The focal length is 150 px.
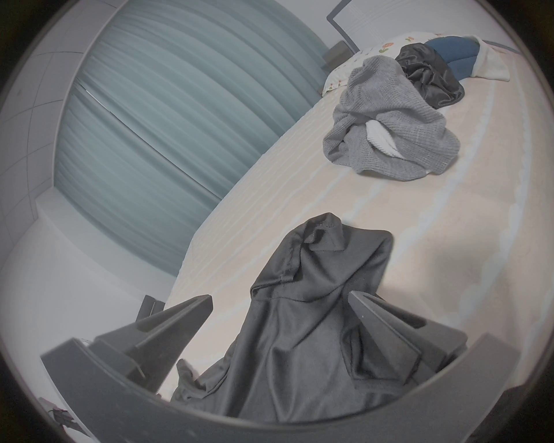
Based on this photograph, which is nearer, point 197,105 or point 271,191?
point 271,191

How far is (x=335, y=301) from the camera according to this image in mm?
121

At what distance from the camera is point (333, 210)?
202 mm

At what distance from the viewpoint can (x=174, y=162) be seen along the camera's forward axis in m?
1.13

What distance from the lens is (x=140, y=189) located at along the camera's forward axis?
1.18m

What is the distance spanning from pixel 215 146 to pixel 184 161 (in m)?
0.32

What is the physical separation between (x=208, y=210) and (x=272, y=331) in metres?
1.49

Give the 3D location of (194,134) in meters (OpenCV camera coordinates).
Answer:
(-0.684, -0.723, 1.036)

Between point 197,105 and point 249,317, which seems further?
point 197,105

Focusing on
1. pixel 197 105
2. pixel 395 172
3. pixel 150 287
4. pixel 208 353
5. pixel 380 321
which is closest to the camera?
pixel 380 321

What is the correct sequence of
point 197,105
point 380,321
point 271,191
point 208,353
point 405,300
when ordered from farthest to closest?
point 197,105
point 271,191
point 208,353
point 405,300
point 380,321

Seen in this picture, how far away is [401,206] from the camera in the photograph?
12.8 cm

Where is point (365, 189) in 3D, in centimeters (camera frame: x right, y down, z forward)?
(11.8, -4.4, 17.8)

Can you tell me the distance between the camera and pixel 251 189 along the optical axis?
604 mm

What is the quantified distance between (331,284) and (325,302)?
1.8 cm

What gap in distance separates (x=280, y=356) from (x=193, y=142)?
1434 millimetres

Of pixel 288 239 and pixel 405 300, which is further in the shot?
pixel 288 239

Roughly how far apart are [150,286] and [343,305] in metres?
2.57

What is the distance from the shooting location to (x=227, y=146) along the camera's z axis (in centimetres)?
113.7

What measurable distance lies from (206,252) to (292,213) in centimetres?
46.2

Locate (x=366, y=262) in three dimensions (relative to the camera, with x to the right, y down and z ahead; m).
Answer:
(0.082, 0.037, 0.122)

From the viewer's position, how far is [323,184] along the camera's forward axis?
255 millimetres

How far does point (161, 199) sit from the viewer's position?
50.77 inches
